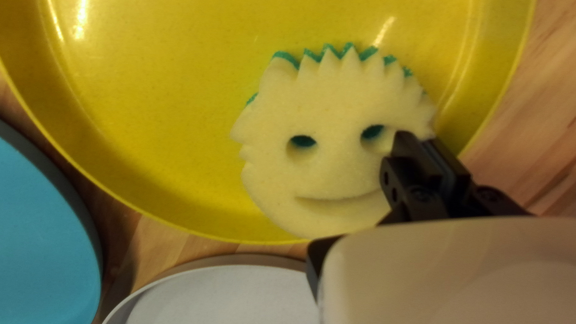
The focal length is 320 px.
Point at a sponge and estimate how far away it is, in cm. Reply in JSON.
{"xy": [333, 103], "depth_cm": 14.5}
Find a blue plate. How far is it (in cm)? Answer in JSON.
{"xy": [51, 265], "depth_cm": 23.7}
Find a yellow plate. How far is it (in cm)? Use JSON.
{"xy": [133, 72], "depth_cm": 17.4}
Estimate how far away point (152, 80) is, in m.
0.176
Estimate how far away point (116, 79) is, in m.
0.176
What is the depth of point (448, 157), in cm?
12.6
